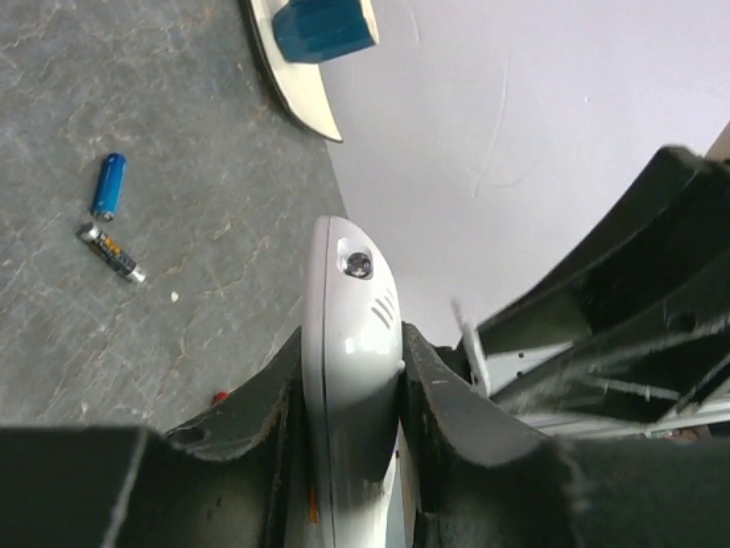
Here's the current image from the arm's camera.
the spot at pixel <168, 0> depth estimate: 40.5 cm
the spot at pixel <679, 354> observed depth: 20.0 cm
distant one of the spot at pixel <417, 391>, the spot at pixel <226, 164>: the spot at pixel <226, 164>
